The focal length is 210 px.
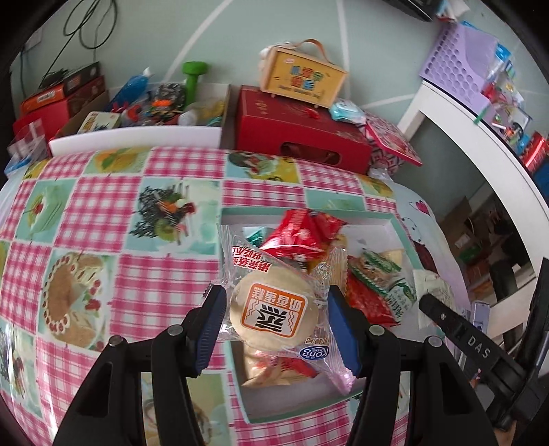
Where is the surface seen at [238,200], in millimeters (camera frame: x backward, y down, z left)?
(-289, -50, 49)

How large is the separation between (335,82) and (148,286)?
1.990 ft

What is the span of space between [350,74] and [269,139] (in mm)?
415

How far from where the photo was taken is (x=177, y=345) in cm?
6.5

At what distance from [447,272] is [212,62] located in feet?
2.602

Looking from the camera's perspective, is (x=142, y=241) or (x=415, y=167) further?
(x=415, y=167)

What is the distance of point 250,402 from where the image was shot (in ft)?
0.511

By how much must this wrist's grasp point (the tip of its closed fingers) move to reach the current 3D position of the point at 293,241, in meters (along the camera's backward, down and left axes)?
(-0.054, -0.030, -0.017)

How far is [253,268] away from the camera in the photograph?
11.1cm

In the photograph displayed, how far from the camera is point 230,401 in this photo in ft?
0.506

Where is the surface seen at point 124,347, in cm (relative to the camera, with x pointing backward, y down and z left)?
(-5.7, 4.2, 5.7)

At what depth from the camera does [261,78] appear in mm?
451

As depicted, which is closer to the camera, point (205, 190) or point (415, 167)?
point (205, 190)

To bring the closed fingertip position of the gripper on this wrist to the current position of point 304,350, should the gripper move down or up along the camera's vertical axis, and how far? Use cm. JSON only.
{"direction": "down", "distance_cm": 3.2}

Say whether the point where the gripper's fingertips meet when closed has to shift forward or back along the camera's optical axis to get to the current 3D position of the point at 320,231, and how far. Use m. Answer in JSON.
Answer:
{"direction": "forward", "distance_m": 0.068}

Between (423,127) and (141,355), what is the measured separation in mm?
1026

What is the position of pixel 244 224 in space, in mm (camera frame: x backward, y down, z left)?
(-271, -15, 38)

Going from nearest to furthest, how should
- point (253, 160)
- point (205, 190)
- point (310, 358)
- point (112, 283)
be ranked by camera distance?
point (310, 358) < point (112, 283) < point (205, 190) < point (253, 160)

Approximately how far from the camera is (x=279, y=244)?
0.192m

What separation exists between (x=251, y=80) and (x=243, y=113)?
9.61 inches

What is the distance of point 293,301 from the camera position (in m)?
0.104

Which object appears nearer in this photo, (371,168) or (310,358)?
(310,358)

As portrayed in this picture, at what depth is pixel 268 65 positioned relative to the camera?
15.54 inches

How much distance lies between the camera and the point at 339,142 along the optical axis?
0.442 m

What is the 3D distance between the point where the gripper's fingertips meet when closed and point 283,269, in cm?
2.5

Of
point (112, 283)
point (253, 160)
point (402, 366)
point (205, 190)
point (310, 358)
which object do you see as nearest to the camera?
point (402, 366)

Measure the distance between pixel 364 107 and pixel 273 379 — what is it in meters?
0.798
